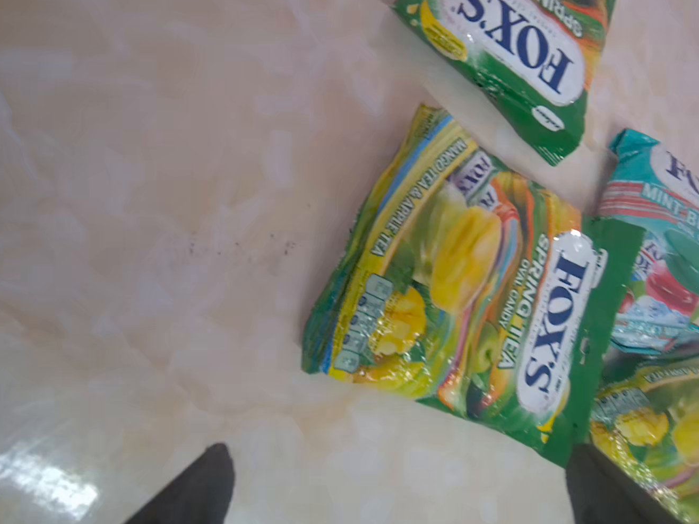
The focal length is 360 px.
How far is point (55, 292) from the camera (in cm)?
12.8
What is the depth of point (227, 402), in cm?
15.0
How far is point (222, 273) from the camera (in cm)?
15.2
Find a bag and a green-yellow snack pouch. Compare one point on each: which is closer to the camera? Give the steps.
Bag: pixel (657, 195), depth ≈ 24.4 cm
Green-yellow snack pouch: pixel (466, 306), depth ≈ 17.6 cm
Comparison: 17.6 < 24.4
Closer to the camera: green-yellow snack pouch
